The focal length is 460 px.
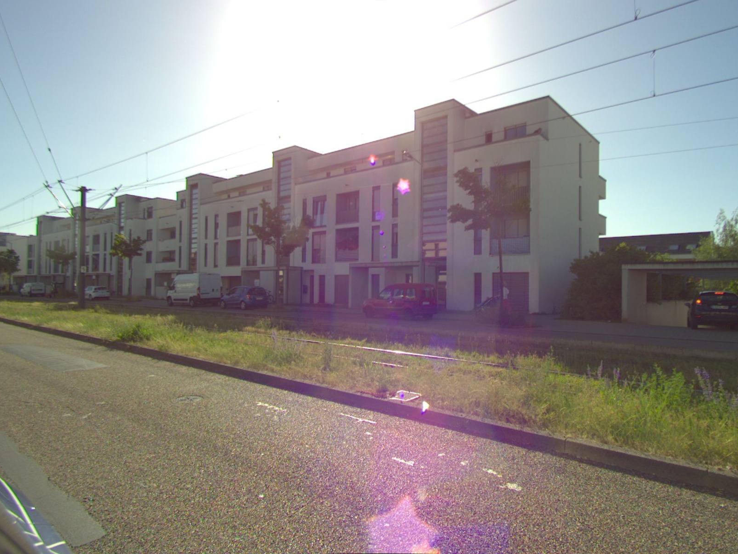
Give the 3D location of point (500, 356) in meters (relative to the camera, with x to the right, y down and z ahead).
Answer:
(2.74, 1.61, 9.51)

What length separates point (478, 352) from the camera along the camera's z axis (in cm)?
1037

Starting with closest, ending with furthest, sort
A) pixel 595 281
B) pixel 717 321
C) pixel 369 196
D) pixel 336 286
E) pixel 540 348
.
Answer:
pixel 540 348 < pixel 717 321 < pixel 595 281 < pixel 369 196 < pixel 336 286

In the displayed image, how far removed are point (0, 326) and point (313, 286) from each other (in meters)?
22.0

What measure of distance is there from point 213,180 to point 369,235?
25287mm

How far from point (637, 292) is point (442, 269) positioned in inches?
553

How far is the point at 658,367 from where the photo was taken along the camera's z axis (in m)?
8.59

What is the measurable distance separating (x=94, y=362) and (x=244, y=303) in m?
21.7

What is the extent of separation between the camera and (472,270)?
27856 millimetres

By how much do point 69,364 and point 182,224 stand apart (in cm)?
4673

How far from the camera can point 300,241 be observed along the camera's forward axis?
2893 centimetres

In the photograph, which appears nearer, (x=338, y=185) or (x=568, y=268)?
(x=568, y=268)

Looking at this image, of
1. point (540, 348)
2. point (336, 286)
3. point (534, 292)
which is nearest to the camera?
point (540, 348)

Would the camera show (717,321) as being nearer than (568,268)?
Yes

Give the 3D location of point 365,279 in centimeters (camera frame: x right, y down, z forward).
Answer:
(-22, 16, 3118)

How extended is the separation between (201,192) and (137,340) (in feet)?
139

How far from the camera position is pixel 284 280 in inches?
1369

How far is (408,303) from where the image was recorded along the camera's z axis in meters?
21.5

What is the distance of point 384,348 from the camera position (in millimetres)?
11242

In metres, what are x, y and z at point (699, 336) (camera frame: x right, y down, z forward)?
(11.32, 1.96, 15.39)

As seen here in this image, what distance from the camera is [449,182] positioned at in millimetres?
28986

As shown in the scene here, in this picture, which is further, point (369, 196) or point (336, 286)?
point (336, 286)

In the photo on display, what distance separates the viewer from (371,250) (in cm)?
3339
